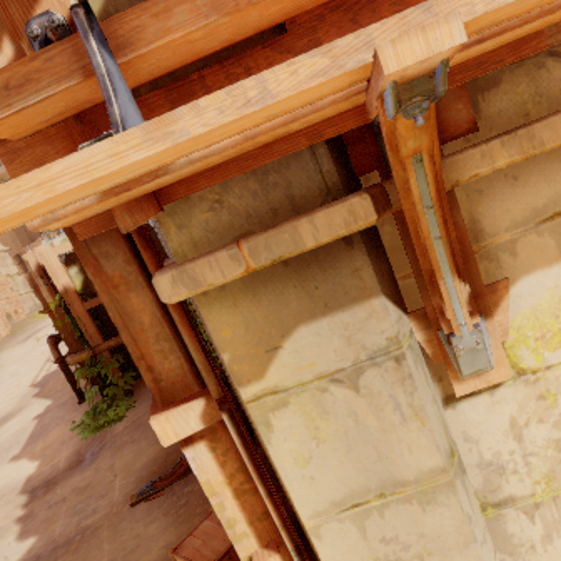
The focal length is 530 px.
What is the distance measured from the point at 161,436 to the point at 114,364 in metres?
7.74

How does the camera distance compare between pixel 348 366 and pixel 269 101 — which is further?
pixel 348 366

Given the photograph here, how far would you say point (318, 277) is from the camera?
2.04m

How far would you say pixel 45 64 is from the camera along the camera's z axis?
1.70 meters

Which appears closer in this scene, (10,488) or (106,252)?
(106,252)

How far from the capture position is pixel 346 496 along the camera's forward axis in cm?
219

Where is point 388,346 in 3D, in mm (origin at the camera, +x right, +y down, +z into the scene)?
(434, 267, 2049)

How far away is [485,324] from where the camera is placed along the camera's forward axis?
83.5 inches

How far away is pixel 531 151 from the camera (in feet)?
6.38

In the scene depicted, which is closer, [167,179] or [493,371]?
[167,179]

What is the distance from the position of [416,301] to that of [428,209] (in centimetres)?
49

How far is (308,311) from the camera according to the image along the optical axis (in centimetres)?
207

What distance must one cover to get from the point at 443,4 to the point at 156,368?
6.14 feet

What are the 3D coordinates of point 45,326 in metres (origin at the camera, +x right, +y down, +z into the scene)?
(-8.53, 1.91, 21.34)

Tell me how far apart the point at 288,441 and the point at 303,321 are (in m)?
0.52

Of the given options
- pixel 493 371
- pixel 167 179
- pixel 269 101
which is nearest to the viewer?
pixel 269 101

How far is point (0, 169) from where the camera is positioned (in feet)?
83.1

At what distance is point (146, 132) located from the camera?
1.32m

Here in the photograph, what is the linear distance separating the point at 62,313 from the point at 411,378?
30.0 ft

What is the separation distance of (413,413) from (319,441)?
0.41m

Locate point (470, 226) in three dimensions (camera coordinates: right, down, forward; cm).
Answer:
(78, -21, 213)

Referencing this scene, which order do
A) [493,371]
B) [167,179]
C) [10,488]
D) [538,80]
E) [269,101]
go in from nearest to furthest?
[269,101] < [167,179] < [538,80] < [493,371] < [10,488]

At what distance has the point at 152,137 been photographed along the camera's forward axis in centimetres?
132
